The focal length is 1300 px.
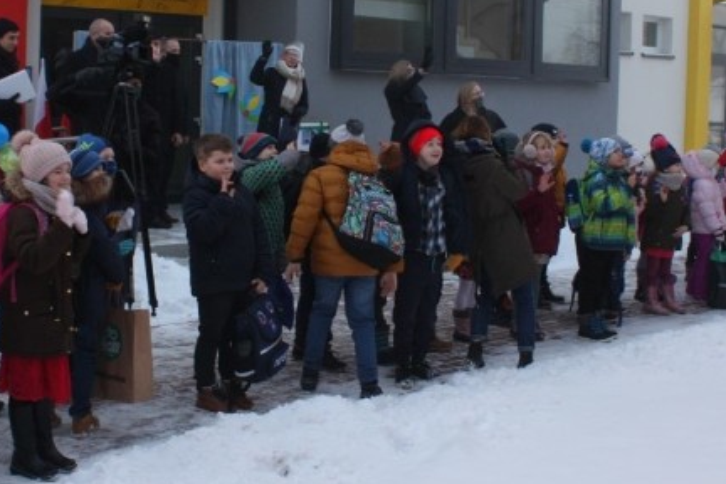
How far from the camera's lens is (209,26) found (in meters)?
13.9

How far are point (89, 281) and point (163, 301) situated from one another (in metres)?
3.48

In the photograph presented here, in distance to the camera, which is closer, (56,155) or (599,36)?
(56,155)

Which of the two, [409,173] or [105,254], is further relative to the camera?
[409,173]

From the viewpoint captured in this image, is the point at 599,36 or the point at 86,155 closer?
the point at 86,155

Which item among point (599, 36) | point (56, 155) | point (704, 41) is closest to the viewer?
point (56, 155)

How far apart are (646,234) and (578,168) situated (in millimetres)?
6187

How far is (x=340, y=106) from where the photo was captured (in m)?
13.9

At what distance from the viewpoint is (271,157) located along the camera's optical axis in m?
7.49

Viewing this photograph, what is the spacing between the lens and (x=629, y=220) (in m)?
9.67

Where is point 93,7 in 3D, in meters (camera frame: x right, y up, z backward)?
(-2.71, 2.35, -12.79)

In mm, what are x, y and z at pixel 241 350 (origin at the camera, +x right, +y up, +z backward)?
(-662, -586, -7065)

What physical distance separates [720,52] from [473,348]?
611 inches

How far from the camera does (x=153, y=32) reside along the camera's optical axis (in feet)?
44.3

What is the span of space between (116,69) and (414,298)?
2.55 m

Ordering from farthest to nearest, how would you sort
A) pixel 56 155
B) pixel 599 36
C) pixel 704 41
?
pixel 704 41 > pixel 599 36 > pixel 56 155

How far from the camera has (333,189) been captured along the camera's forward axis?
7318mm

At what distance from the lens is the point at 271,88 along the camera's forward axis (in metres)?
11.8

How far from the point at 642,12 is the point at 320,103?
27.2ft

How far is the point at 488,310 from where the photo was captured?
852 centimetres

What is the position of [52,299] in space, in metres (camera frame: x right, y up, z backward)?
(-1.39, -0.26, -5.78)

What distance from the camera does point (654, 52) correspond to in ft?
67.1

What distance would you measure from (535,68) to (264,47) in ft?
16.4
